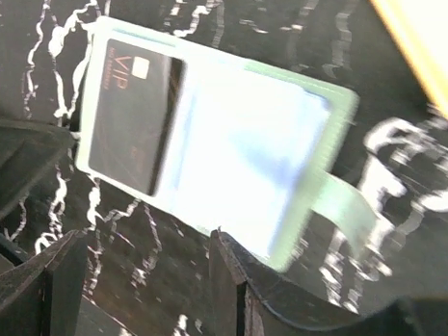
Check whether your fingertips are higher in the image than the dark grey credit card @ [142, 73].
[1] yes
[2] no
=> [2]
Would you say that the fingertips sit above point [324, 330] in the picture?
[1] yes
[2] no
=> [1]
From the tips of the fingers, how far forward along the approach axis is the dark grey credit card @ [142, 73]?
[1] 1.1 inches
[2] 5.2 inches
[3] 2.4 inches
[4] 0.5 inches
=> [2]
